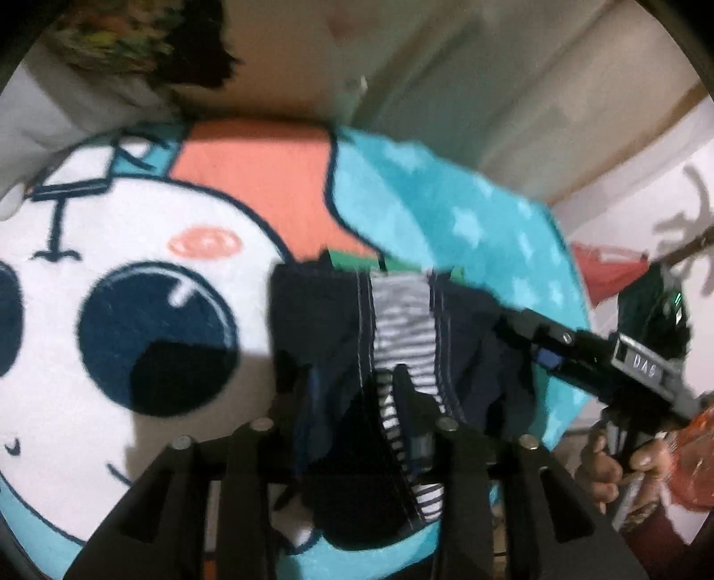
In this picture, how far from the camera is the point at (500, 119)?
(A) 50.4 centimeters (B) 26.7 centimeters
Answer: B
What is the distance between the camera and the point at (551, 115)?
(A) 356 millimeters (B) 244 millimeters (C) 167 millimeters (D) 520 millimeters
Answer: B
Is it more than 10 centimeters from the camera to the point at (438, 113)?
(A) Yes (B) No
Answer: A
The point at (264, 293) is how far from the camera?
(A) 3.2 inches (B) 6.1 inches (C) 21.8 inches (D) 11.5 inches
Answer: B
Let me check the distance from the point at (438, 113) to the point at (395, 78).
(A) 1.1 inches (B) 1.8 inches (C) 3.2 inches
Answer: C
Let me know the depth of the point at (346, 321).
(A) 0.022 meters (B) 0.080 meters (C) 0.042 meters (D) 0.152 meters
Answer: D
